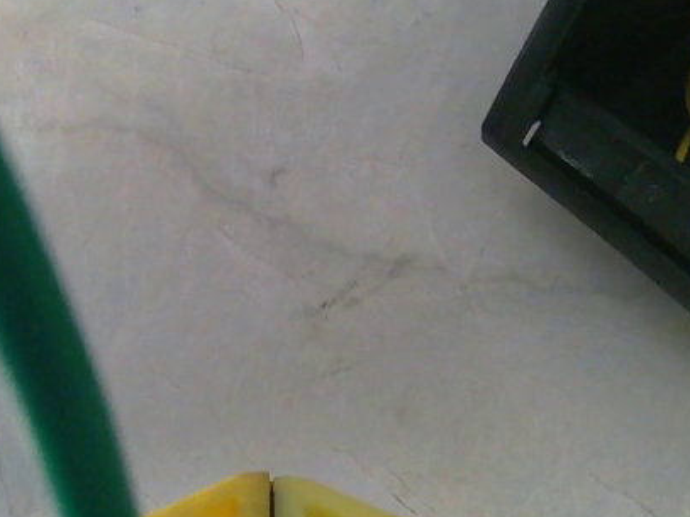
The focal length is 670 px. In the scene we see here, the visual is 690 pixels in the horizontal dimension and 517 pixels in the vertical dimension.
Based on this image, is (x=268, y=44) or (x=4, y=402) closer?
(x=4, y=402)

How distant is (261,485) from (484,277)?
0.497 feet

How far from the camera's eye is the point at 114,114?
28.9cm

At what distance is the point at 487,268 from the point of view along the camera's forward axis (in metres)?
0.227

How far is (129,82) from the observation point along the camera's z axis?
11.59 inches

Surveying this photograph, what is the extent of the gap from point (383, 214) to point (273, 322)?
2.17 inches

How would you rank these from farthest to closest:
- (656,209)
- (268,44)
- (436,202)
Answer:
(268,44), (436,202), (656,209)

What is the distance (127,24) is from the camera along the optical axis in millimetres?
308

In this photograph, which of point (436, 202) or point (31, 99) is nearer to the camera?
point (436, 202)

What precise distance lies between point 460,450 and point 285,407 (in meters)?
0.058

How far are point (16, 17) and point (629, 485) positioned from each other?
0.342 m

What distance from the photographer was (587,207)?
0.196 meters

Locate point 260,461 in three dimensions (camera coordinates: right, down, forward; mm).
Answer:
(-28, 67, 218)

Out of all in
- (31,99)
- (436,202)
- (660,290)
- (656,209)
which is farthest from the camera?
(31,99)

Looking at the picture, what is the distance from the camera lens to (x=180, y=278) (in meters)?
0.250

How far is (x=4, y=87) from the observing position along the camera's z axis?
31.3 cm

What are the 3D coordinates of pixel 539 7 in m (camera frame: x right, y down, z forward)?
(0.072, -0.094, 0.260)

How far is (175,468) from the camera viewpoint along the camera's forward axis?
223 millimetres

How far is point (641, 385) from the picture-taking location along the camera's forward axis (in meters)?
0.204

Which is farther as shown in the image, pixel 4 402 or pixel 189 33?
pixel 189 33

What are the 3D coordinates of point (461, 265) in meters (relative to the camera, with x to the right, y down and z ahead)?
(0.038, 0.002, 0.229)

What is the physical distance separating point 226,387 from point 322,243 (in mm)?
62

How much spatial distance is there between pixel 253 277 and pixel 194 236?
3.2 cm
